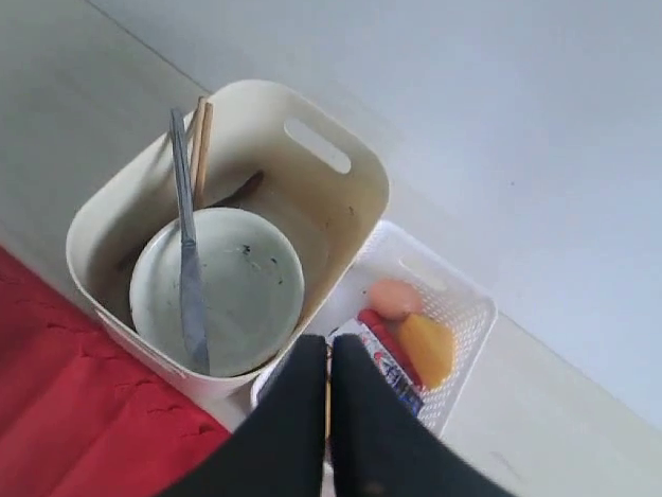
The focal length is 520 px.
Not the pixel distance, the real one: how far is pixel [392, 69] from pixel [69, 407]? 38.9 centimeters
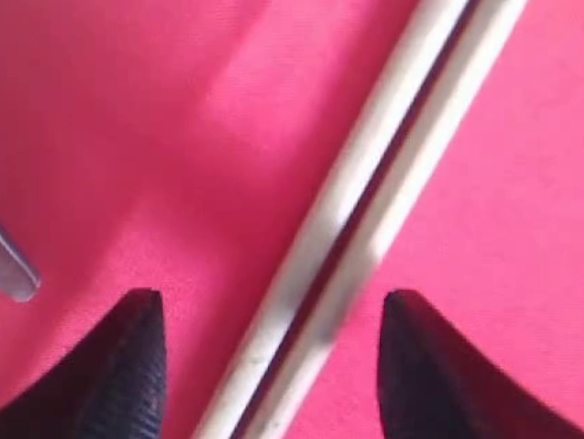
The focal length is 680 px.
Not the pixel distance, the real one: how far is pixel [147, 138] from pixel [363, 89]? 4.1 centimeters
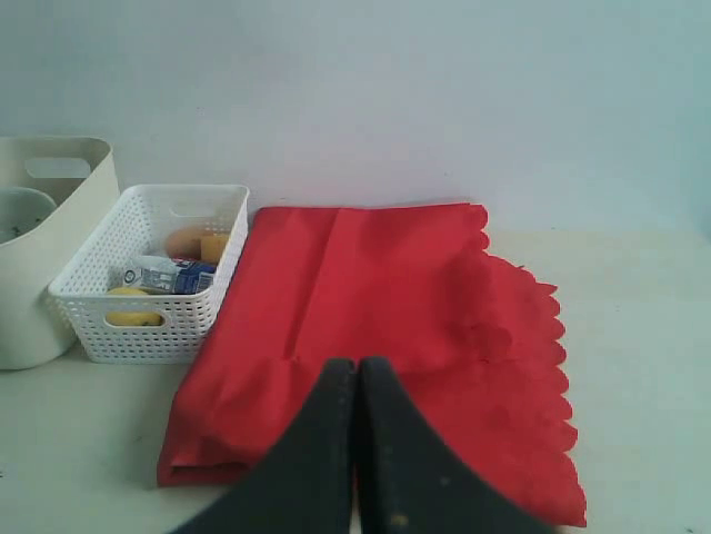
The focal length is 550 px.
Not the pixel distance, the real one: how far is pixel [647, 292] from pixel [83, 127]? 69.2 centimeters
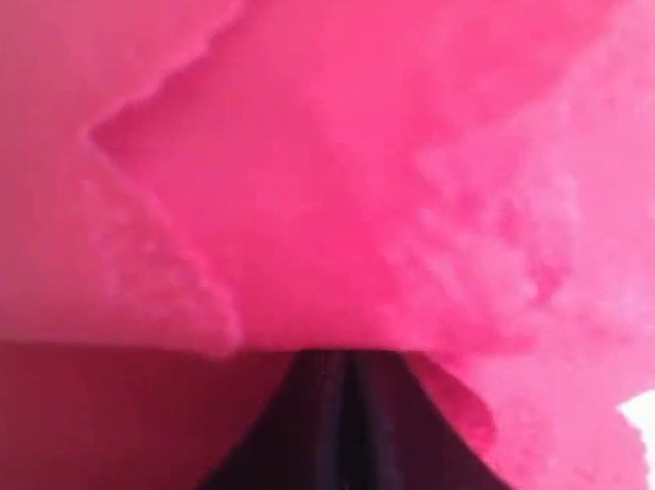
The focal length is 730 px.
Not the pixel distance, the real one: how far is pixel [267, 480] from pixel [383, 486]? 1.2 centimeters
